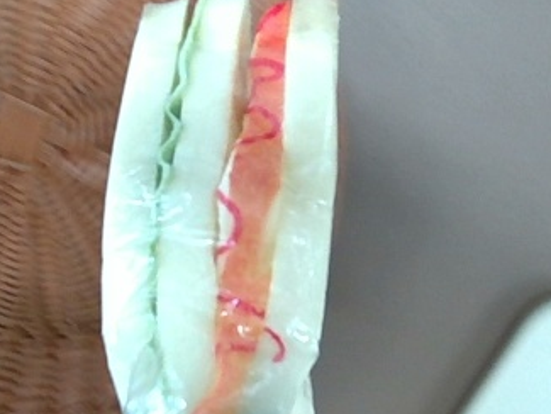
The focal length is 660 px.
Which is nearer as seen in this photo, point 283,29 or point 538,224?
point 283,29

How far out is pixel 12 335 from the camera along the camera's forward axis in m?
0.338

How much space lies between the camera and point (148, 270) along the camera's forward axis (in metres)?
0.127

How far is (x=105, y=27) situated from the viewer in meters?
0.297

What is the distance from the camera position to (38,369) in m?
0.330

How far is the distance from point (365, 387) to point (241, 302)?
24.6 cm

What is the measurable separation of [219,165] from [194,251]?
0.061 feet

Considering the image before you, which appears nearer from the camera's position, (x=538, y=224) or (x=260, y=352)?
(x=260, y=352)

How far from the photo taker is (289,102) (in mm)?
137

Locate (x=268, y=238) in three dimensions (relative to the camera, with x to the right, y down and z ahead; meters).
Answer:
(-0.001, 0.006, 0.131)

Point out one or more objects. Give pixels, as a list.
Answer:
- clear-wrapped sandwich [222, 231]

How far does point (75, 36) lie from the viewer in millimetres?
299

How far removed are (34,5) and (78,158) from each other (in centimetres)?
7.3

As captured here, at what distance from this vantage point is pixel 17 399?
1.050 feet

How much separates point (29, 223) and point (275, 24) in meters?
0.223

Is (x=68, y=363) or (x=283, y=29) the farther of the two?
(x=68, y=363)

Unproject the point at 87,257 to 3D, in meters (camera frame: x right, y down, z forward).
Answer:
(-0.094, 0.025, 0.328)

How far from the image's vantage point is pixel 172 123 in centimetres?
13.7
